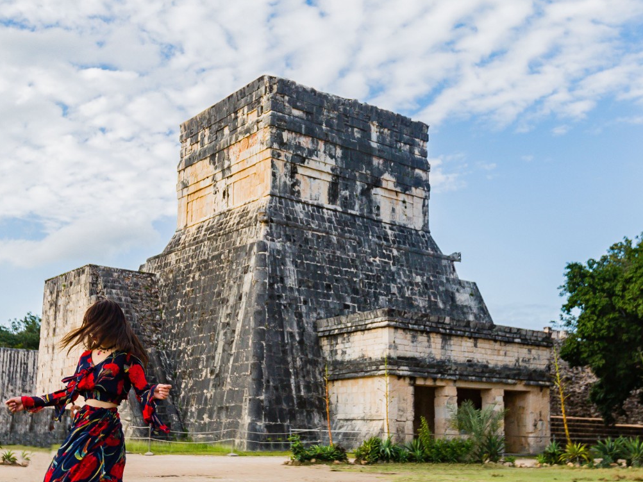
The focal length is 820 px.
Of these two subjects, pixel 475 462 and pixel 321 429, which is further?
pixel 321 429

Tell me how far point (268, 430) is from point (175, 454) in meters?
1.92

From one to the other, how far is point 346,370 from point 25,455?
591 centimetres

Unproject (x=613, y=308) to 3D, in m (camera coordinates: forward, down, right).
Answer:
(19.13, 1.52, 6.64)

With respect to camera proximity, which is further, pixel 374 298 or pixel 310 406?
pixel 374 298

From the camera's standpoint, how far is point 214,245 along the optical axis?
1909 centimetres

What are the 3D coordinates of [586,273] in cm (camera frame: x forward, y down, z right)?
(2002, 76, 631)

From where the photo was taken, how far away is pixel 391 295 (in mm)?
19796

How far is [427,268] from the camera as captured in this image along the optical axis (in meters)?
21.3

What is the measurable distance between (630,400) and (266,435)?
48.4 feet

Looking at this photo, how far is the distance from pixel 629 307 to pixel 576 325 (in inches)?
60.2

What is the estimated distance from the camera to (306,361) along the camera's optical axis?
16.8 m

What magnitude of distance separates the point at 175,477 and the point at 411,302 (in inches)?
447

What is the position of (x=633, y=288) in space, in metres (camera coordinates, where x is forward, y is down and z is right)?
(18.44, 1.02, 6.82)

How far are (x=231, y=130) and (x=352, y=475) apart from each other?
36.7ft

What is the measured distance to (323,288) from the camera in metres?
18.3

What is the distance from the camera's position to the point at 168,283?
66.1ft

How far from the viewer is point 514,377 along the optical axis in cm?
1660

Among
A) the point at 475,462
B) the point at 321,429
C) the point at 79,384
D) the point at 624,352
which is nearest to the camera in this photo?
the point at 79,384

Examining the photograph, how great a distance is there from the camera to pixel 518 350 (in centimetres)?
1702

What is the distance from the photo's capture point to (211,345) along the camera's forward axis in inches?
691

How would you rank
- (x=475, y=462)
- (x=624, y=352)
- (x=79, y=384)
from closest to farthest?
(x=79, y=384)
(x=475, y=462)
(x=624, y=352)
